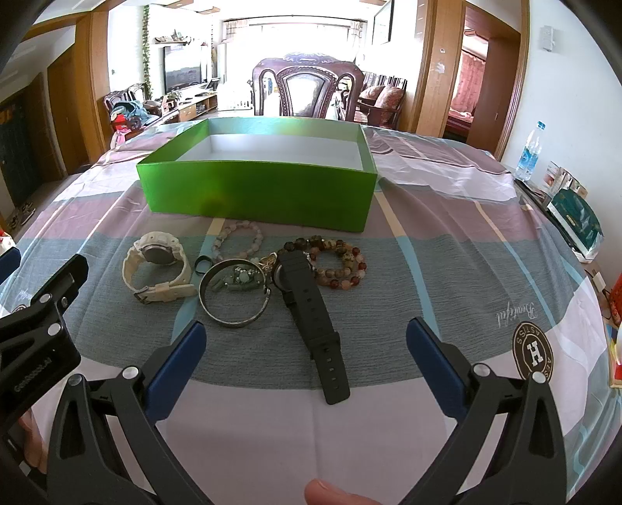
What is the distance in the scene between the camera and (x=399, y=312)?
0.190 meters

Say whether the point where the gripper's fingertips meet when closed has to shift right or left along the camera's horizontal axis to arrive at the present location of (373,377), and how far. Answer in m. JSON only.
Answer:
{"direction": "right", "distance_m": 0.046}

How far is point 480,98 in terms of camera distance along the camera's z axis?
6.409ft

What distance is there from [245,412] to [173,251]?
0.487 feet

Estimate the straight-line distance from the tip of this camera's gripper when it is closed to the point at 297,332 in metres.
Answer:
0.051

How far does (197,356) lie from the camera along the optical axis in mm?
92

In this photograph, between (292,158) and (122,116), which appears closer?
(292,158)

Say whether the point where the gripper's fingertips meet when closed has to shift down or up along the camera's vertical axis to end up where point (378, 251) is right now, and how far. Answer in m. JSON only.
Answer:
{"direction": "up", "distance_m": 0.038}

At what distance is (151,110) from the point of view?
2300 mm

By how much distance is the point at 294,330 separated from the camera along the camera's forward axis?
6.90 inches

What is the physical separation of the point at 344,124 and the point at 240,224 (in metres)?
0.247

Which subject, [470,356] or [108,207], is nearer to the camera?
[470,356]

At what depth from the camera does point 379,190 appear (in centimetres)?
33.3

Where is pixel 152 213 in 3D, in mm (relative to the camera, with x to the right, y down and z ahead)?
(-208, -54, 269)

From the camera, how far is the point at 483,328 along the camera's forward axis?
17.6 centimetres

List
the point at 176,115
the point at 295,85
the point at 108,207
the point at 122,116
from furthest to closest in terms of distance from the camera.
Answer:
the point at 176,115, the point at 122,116, the point at 295,85, the point at 108,207

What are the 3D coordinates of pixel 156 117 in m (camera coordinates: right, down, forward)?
(-1.987, -1.795, 2.310)

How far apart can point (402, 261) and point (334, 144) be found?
0.806 feet

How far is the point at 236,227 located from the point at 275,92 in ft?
2.885

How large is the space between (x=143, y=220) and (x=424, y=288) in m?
0.339

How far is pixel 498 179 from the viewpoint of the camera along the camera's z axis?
460 mm

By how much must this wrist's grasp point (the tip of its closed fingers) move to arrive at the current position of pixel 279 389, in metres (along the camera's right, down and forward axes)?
(-0.020, 0.055, 0.013)

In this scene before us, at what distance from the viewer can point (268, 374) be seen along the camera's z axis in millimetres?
149

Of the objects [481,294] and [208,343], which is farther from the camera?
[481,294]

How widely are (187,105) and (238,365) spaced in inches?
170.68

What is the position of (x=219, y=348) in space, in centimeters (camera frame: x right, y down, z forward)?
(-6.5, 7.0, 15.9)

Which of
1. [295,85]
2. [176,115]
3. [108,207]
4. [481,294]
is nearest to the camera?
[481,294]
